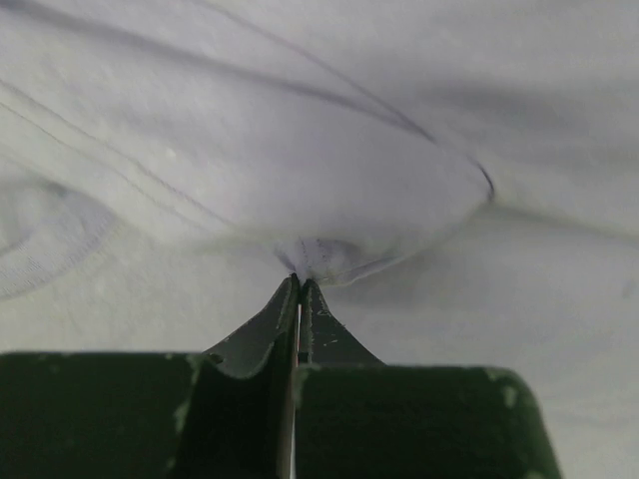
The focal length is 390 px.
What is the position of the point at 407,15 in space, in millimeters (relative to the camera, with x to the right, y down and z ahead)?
(32, -81, 139)

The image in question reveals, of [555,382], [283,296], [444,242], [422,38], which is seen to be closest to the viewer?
[283,296]

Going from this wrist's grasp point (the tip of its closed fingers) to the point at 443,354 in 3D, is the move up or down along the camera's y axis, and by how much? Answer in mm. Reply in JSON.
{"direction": "down", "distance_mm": 42}

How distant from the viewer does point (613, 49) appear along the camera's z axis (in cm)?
15.1

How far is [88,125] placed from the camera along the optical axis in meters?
0.140

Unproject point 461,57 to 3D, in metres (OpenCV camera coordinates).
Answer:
(0.054, -0.069, 0.145)

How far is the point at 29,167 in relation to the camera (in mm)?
144

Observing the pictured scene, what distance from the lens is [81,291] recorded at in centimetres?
17.5

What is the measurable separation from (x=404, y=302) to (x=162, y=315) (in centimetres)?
11.5

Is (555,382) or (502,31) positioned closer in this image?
(502,31)

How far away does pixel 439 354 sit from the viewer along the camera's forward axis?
8.08 inches

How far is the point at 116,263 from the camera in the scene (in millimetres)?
170

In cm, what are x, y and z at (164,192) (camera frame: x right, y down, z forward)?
(-6.1, -2.0, 15.4)

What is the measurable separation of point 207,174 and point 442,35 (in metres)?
0.102

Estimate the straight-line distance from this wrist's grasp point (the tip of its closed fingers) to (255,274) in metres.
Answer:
0.038

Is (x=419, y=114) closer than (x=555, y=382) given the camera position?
Yes

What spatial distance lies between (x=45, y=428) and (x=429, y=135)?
0.160 m

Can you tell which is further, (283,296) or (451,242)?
(451,242)

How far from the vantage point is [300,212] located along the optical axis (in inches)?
6.32

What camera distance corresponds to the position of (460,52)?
14.4cm

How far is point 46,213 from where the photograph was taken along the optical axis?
158 mm

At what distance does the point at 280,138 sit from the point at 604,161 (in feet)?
0.461

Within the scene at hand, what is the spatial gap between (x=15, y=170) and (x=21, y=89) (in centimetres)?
3.0

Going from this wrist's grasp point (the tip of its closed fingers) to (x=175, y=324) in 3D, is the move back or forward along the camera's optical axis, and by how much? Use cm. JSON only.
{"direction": "forward", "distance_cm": 3.5}

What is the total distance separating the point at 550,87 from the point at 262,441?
16.6 cm

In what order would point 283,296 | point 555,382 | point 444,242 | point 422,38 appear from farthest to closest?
point 555,382, point 444,242, point 422,38, point 283,296

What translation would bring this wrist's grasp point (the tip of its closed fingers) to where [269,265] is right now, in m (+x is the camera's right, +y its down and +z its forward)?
(-0.017, -0.007, 0.030)
